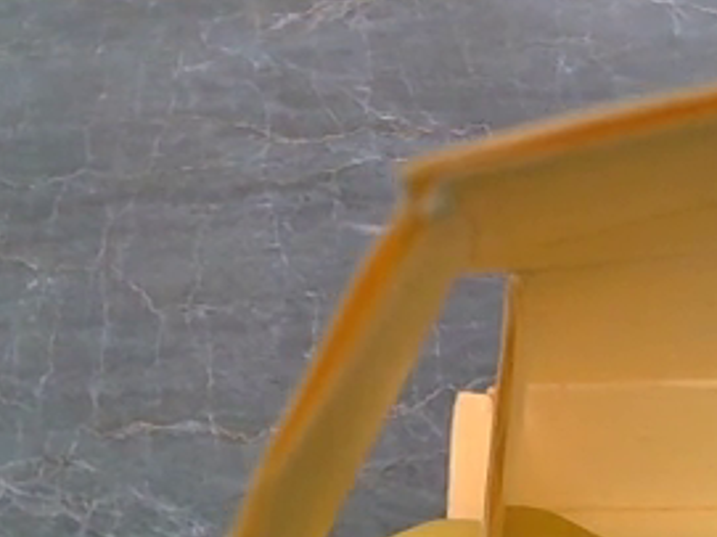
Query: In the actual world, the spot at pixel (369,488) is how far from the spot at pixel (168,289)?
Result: 67 millimetres
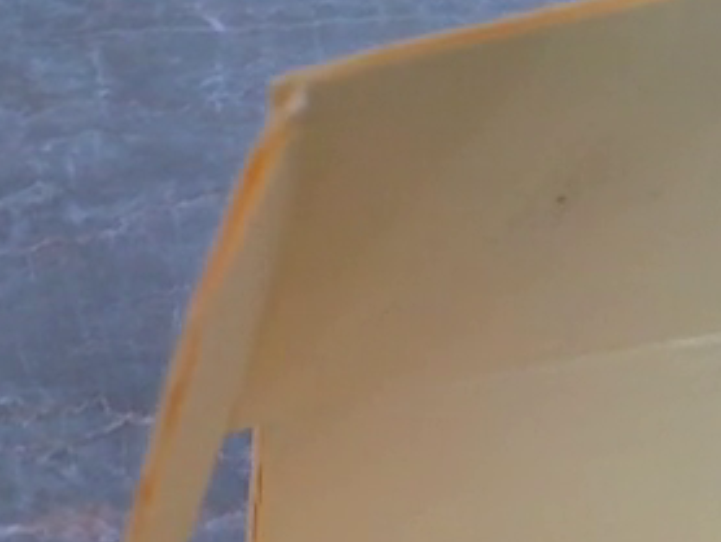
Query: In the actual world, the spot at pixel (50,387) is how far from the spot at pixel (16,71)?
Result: 141 millimetres
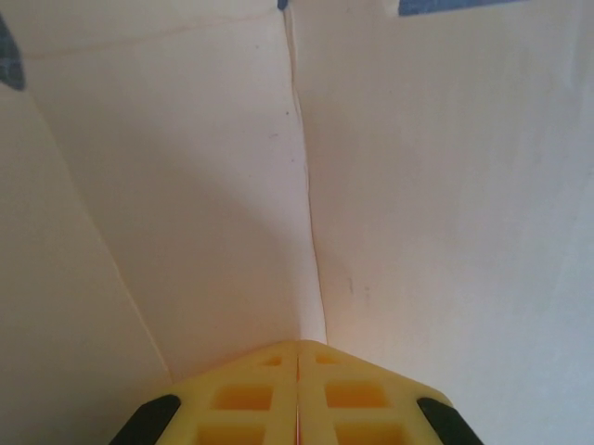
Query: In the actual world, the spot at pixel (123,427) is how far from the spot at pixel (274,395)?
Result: 25 millimetres
